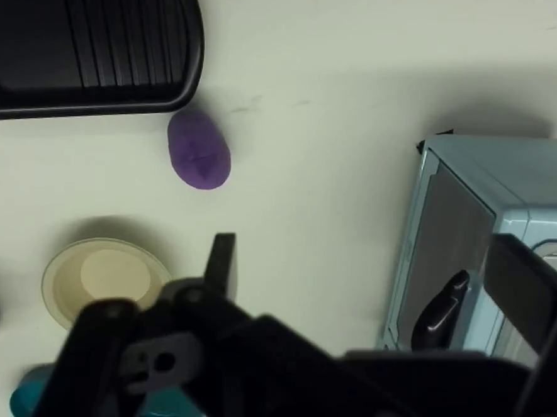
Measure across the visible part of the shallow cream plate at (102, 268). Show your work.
Actual span ≈ 14.6 cm
Edges: (42, 293), (160, 262)
Apparent span = √((160 − 42)² + (293 − 262)²) = 122 px
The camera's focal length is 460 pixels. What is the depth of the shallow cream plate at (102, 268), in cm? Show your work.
Distance = focal length × actual span ÷ apparent span = 460 × 14.6 ÷ 122 = 55.0 cm
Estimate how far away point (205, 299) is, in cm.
11.3
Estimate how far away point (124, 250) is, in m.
0.545
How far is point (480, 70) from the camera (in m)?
0.501
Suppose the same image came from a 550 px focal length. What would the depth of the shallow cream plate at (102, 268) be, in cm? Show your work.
Distance = focal length × actual span ÷ apparent span = 550 × 14.6 ÷ 122 = 65.8 cm
